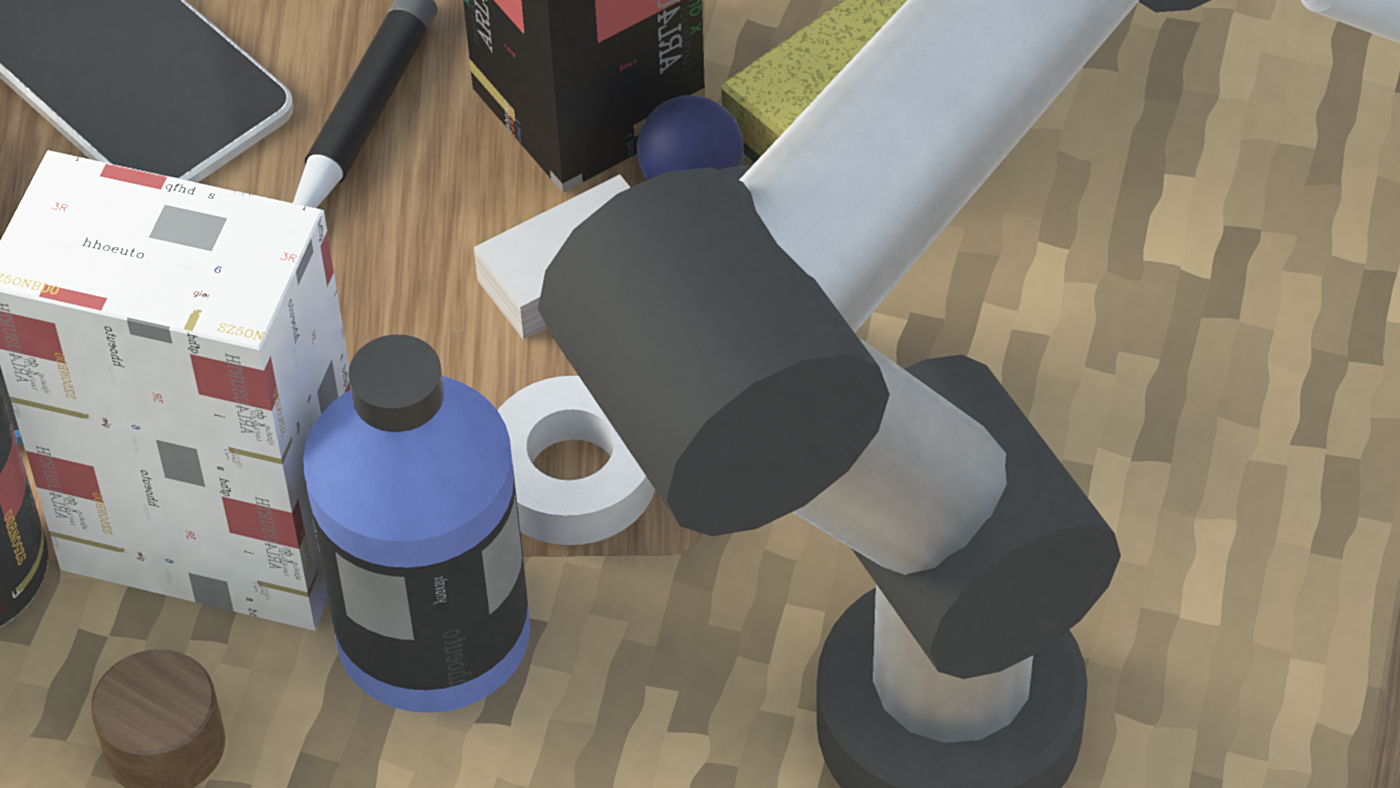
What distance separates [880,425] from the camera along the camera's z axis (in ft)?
3.428

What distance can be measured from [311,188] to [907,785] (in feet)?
1.170

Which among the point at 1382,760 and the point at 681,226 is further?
the point at 1382,760

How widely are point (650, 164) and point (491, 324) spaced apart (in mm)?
87

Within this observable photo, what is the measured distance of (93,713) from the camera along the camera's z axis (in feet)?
4.048

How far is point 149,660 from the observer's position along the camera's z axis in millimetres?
1246

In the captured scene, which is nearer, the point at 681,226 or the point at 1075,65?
the point at 681,226

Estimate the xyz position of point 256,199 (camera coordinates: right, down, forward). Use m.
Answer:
(-0.147, -0.064, 1.190)

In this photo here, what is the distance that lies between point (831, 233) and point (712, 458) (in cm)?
8.1

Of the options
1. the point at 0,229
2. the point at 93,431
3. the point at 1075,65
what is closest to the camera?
the point at 1075,65

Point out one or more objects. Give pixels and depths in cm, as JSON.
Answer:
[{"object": "ball", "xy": [689, 137], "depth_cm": 137.1}, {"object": "box", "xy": [173, 381], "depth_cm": 118.3}]

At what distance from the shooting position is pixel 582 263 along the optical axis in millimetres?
1001

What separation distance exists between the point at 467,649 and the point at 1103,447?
255mm

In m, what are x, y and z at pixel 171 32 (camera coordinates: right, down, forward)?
(-0.213, -0.146, 1.450)

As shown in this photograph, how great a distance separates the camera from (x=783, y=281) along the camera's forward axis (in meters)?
0.989

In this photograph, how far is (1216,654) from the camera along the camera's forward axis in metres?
1.274

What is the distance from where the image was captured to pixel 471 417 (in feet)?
3.900

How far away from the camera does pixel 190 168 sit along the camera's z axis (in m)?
1.407
